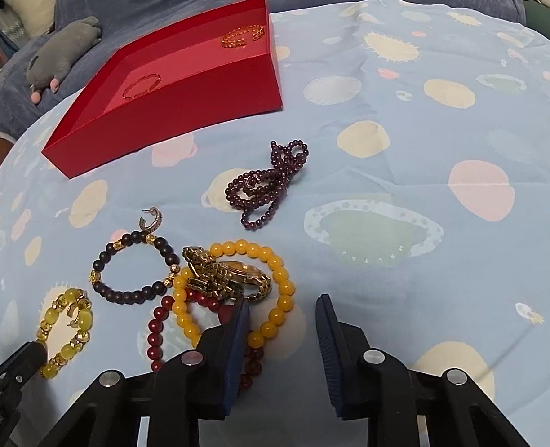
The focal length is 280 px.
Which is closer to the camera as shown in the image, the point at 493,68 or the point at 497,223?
the point at 497,223

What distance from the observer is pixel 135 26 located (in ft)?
2.781

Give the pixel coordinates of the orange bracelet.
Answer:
(286, 303)

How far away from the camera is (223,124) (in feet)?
0.698

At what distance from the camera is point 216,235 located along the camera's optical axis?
0.159 metres

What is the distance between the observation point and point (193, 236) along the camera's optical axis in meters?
0.162

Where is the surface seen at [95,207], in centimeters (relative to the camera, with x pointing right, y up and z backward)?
(-15.3, 1.5, -20.4)

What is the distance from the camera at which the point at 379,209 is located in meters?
0.143

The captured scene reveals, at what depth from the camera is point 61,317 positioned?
0.510ft

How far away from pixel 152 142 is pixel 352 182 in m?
0.171

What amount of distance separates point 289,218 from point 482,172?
128mm

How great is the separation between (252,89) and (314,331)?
16.6cm

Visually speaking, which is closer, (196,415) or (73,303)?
(196,415)

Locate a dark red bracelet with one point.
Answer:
[157, 335]

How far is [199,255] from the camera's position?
5.42 inches

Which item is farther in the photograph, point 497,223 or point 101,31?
point 101,31

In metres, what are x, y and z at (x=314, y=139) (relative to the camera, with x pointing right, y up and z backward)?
(0.026, 0.056, -0.181)

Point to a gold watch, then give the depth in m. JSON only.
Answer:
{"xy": [233, 279], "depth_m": 0.130}

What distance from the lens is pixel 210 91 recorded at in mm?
186

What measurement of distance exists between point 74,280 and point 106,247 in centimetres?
4.2
